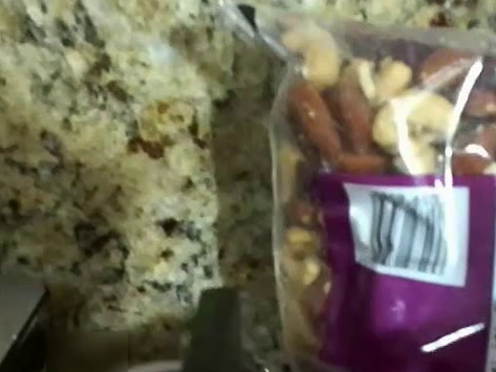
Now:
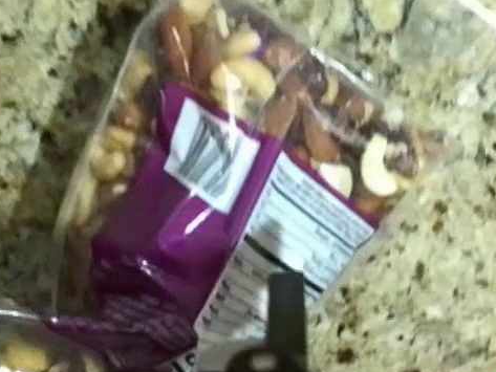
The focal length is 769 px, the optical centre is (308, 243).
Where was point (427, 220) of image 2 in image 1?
out of view
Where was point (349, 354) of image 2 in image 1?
out of view
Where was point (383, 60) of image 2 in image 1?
out of view
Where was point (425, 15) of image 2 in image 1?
out of view
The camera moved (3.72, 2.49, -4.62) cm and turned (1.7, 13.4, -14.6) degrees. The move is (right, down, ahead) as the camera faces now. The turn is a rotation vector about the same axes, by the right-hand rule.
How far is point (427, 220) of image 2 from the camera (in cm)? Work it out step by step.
Same point in image 1: out of view, so can't triangulate
Depth by eye ≈ 33.1 cm
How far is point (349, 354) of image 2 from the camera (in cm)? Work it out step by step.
Same point in image 1: out of view, so can't triangulate
Depth by eye ≈ 35.6 cm
